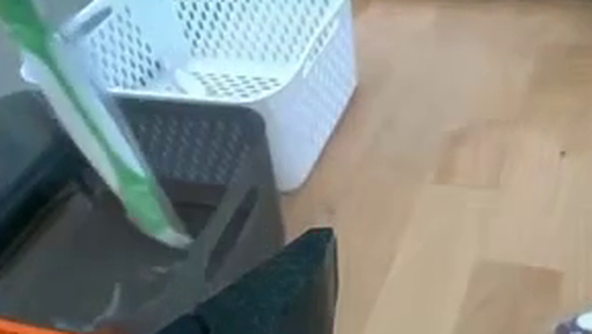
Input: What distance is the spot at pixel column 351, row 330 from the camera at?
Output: Roughly 35.5 centimetres.
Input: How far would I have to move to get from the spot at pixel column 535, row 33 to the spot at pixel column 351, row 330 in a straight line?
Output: approx 28.9 centimetres
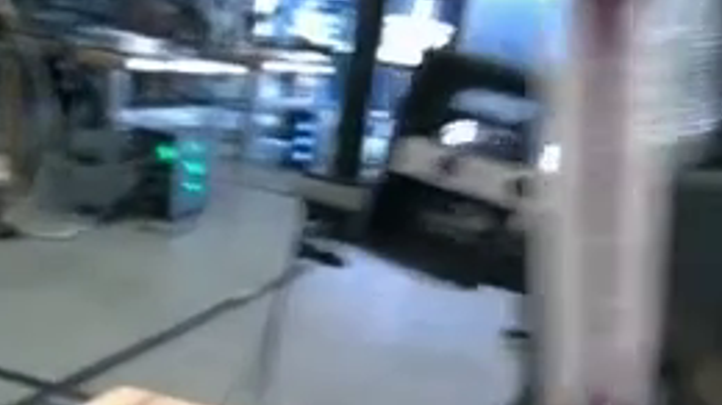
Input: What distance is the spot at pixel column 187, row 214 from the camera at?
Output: Roughly 512.7 centimetres.
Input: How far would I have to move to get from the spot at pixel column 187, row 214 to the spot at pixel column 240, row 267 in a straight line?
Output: approx 83.5 centimetres
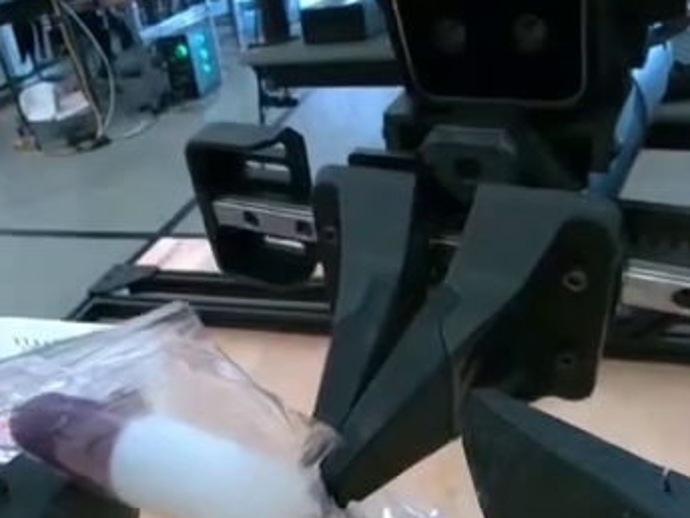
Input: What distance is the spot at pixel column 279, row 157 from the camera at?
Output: Roughly 20.3 centimetres.
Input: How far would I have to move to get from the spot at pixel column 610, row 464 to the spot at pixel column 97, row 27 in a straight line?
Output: approx 498.9 centimetres
